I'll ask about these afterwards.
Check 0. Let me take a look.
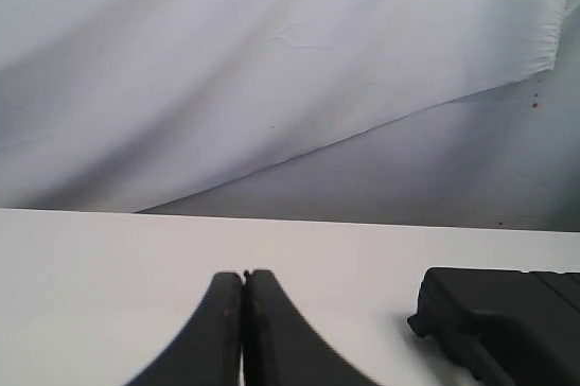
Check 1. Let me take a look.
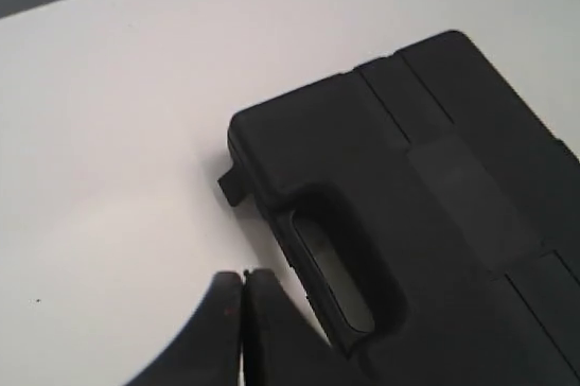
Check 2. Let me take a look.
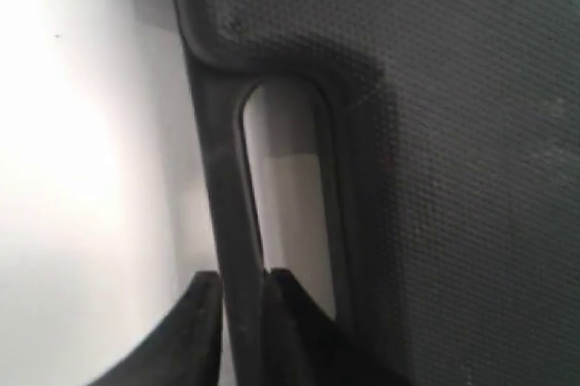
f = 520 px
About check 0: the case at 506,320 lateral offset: 22.1cm right.
